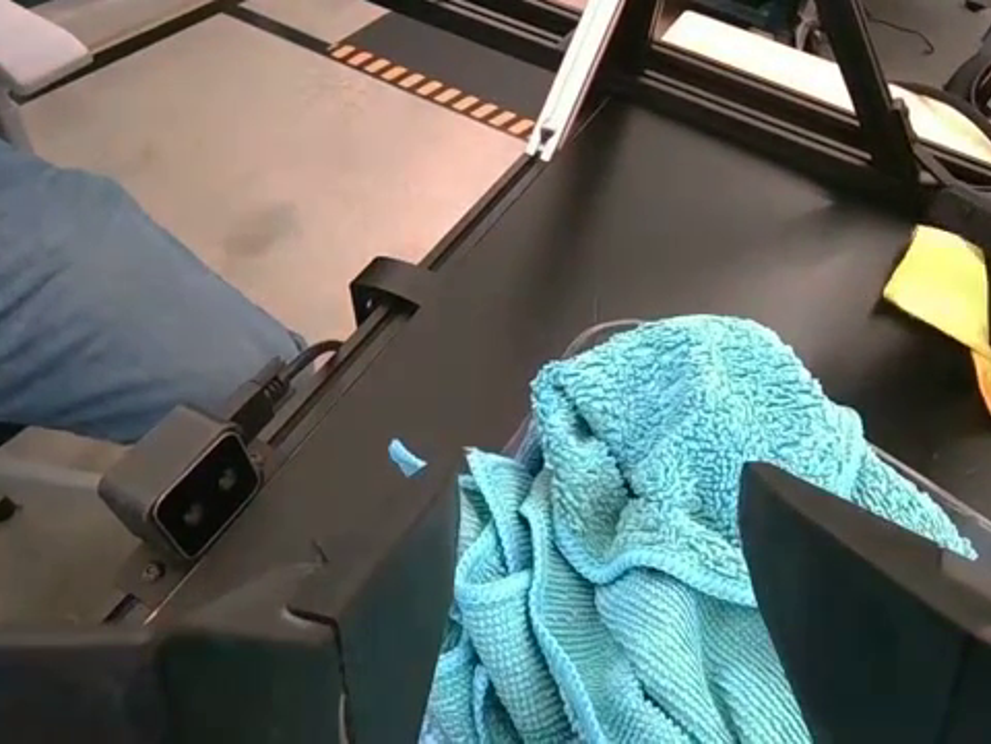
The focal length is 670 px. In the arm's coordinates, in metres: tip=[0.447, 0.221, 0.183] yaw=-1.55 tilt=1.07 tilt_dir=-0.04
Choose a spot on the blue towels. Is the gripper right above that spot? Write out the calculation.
Blue towels: pixel (680, 476)
Where the gripper would land: (553, 649)
Error right in the picture ≈ 0.032 m
Error up in the picture ≈ 0.037 m
Picture right, in the arm's axes = (cos(yaw), sin(yaw)) = (cos(-1.55), sin(-1.55)) = (0.021, -1.000)
Picture up, in the arm's axes = (-sin(yaw), cos(yaw)) = (1.000, 0.021)
Move = error right × picture right + error up × picture up = 0.032 × (0.021, -1.000) + 0.037 × (1.000, 0.021) = (0.038, -0.031) m
New position = tip + move = (0.447, 0.221) + (0.038, -0.031) = (0.485, 0.190) m
Length of the move = √(0.038² + (-0.031)²) = 0.049 m
Lined up (within 0.02 m)? 0.049 ≥ 0.02, so no
